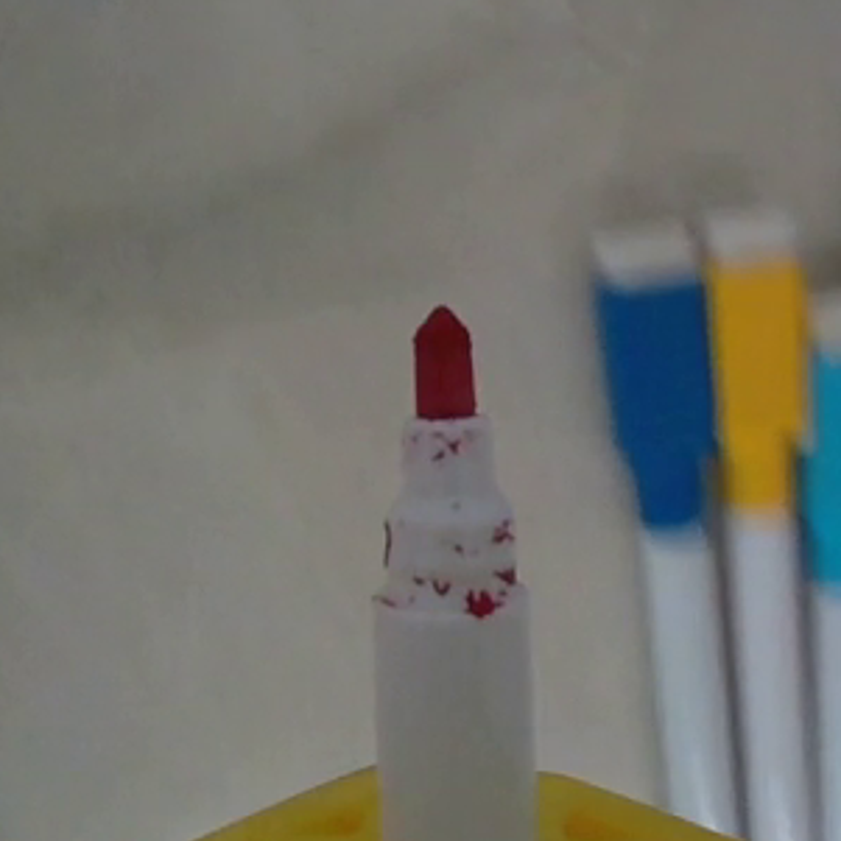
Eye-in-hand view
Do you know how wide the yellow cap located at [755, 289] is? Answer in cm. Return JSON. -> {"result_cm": 1.3}
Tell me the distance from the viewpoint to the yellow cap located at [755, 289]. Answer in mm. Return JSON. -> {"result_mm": 141}
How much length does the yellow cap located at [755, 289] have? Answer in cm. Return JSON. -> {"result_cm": 4.0}
